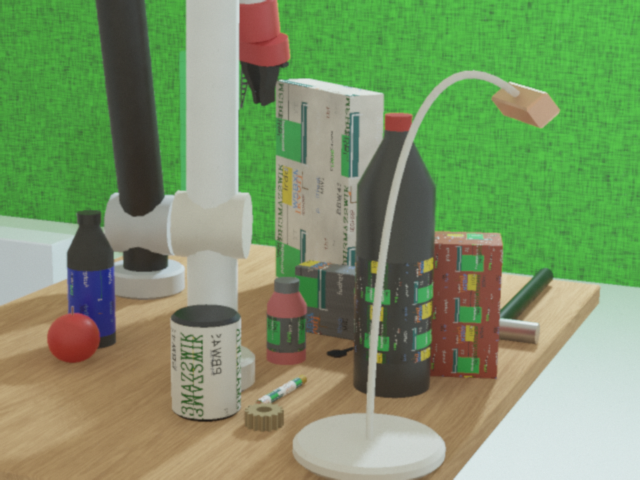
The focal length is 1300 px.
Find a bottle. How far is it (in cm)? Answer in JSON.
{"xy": [286, 323], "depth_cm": 154.0}
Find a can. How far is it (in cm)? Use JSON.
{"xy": [206, 362], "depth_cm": 135.0}
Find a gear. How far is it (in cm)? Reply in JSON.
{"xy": [264, 417], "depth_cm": 134.3}
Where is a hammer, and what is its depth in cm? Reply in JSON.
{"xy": [520, 306], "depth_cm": 173.9}
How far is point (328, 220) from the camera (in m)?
1.765
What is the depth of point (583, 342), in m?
3.882
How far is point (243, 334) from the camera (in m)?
1.668
